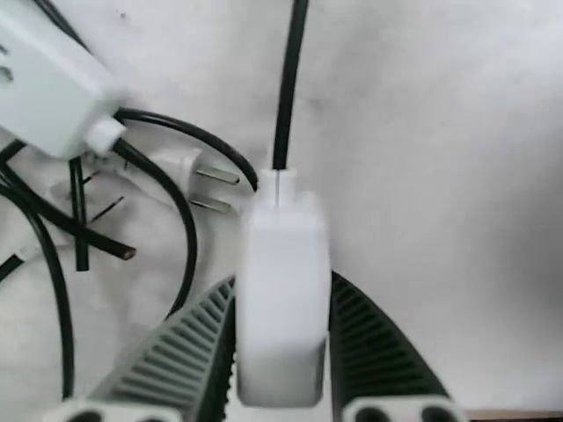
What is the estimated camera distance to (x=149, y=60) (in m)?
0.125

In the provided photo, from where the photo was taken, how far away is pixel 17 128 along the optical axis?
0.115 m

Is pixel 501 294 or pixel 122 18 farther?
pixel 501 294

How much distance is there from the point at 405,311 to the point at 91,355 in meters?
0.137

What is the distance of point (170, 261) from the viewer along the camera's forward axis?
0.156 metres

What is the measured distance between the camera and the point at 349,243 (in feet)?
0.501

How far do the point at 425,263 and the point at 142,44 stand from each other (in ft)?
0.416

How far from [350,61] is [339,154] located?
3.0cm

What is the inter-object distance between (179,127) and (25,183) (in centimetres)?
5.8

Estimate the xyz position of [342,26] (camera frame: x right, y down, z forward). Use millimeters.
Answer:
(21, -54, 121)

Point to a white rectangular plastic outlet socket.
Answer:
[283,237]

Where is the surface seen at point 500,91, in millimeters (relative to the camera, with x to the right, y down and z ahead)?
(72, -37, 128)

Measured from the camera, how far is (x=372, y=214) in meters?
0.147

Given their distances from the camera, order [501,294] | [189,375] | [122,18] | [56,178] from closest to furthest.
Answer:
1. [189,375]
2. [122,18]
3. [56,178]
4. [501,294]

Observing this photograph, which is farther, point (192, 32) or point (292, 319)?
point (192, 32)

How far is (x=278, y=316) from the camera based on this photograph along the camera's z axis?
99 millimetres

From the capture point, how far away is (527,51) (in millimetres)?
123

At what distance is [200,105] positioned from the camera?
13.1 cm

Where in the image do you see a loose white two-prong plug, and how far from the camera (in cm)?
[195,171], 13.9 cm
